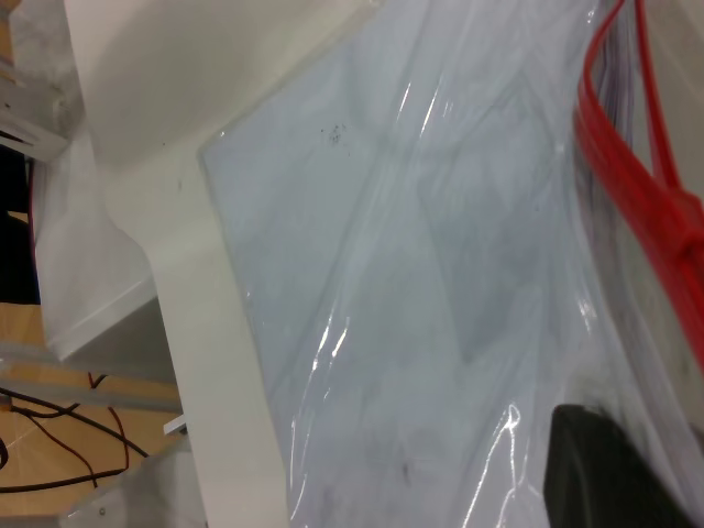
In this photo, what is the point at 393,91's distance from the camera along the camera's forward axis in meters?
0.320

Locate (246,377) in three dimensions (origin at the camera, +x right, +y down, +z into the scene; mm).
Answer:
(-49, 54, 331)

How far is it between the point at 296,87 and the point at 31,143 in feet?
3.104

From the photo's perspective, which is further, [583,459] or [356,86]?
[356,86]

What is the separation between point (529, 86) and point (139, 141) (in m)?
0.253

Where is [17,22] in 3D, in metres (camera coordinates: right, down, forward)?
(-0.678, -0.510, 1.390)

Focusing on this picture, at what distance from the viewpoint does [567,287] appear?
250 mm

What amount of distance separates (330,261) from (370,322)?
0.039 meters

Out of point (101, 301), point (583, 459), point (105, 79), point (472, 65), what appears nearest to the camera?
point (583, 459)

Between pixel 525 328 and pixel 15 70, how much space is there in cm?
122.6

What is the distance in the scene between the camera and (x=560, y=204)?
0.850 feet

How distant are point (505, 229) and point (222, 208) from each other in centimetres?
16.6

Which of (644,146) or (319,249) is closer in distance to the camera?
(644,146)

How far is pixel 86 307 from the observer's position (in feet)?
3.192

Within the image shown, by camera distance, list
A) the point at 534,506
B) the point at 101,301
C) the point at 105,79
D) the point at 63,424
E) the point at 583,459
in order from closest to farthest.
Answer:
the point at 583,459
the point at 534,506
the point at 105,79
the point at 101,301
the point at 63,424

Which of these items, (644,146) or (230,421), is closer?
(644,146)

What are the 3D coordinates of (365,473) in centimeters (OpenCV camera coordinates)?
(0.8, 8.6, 28.2)

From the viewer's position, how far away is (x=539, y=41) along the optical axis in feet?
0.928

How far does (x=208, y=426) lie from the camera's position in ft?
1.107

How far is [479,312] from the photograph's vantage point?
267mm

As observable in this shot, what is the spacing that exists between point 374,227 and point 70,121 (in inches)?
38.48

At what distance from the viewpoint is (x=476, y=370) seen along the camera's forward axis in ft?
0.860

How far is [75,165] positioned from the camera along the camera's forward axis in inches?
42.88
